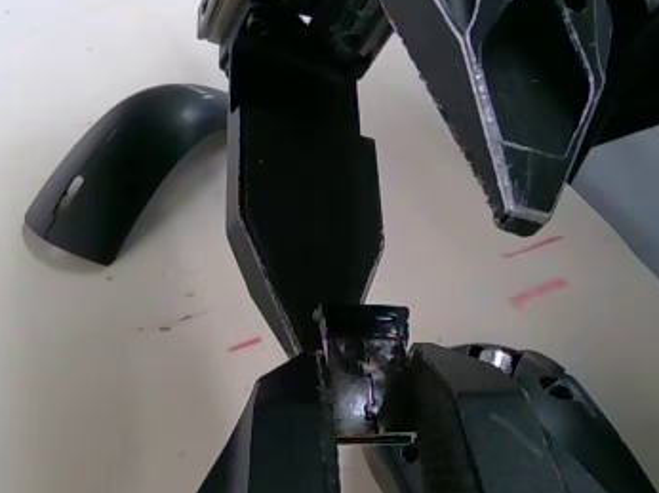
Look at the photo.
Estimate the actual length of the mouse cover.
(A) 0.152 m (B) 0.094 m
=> B
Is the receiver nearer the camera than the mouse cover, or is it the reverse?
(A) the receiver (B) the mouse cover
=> A
